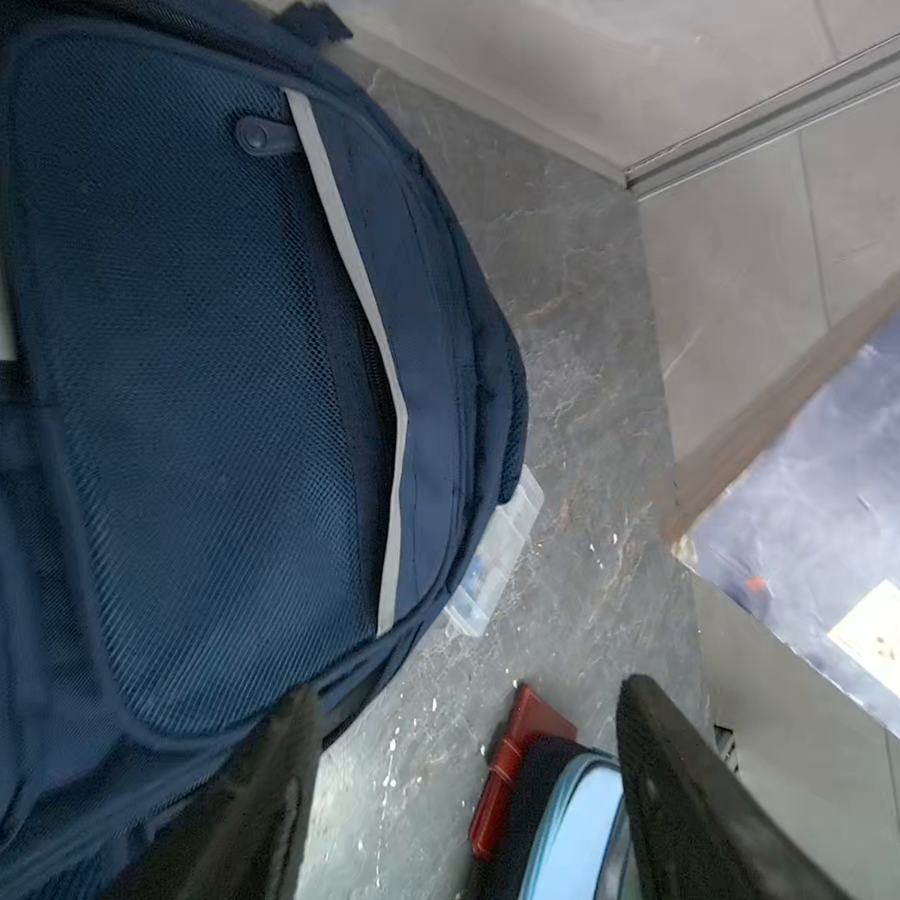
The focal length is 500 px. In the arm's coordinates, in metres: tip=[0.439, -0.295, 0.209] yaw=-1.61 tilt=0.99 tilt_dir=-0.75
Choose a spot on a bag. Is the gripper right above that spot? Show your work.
Bag: at (154, 523)
Where the gripper would land: (467, 719)
Offset right in the image ≈ -0.023 m
Offset up in the image ≈ 0.039 m
Image right, in the arm's axes = (cos(yaw), sin(yaw)) = (cos(-1.61), sin(-1.61)) = (-0.039, -0.999)
Image up, in the arm's axes = (-sin(yaw), cos(yaw)) = (0.999, -0.039)
Move = offset right * image right + offset up * image up = -0.023 * (-0.039, -0.999) + 0.039 * (0.999, -0.039) = (0.040, 0.021) m
New position = tip + move = (0.439, -0.295) + (0.040, 0.021) = (0.479, -0.274) m
Length of the move = sqrt(0.040^2 + 0.021^2) = 0.045 m
Lined up (within 0.02 m)? 0.045 >= 0.02, so no
